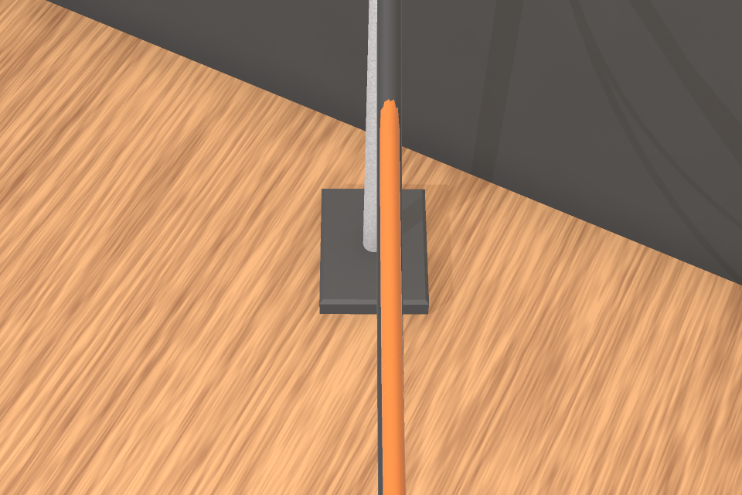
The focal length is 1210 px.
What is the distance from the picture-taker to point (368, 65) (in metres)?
0.564

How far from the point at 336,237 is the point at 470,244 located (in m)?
0.080

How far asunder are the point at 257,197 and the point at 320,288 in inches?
3.26

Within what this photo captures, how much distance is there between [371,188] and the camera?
64.1 cm

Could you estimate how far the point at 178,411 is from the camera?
65.3 centimetres

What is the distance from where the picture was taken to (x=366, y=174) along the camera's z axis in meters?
0.634

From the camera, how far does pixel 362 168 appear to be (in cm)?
74.3

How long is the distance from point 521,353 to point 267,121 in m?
0.220

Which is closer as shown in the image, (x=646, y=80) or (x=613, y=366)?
(x=646, y=80)

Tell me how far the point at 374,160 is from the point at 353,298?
92 mm

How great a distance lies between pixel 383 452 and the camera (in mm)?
384

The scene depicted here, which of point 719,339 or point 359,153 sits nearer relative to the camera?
point 719,339

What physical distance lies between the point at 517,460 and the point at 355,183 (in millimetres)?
199

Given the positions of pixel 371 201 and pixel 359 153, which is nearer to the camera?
pixel 371 201

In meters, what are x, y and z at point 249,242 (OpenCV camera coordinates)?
(-0.071, -0.003, 0.712)

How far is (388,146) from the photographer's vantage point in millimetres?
435

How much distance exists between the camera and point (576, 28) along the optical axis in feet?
1.987

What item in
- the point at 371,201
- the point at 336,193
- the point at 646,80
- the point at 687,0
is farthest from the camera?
the point at 336,193

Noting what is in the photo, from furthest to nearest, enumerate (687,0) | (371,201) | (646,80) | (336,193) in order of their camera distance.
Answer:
1. (336,193)
2. (371,201)
3. (646,80)
4. (687,0)

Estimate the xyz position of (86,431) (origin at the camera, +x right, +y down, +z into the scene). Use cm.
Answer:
(-15.1, 9.8, 64.5)

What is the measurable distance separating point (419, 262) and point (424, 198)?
0.046 m

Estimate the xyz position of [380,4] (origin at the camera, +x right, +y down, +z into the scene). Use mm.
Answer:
(4, -90, 448)

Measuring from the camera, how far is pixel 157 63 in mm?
785
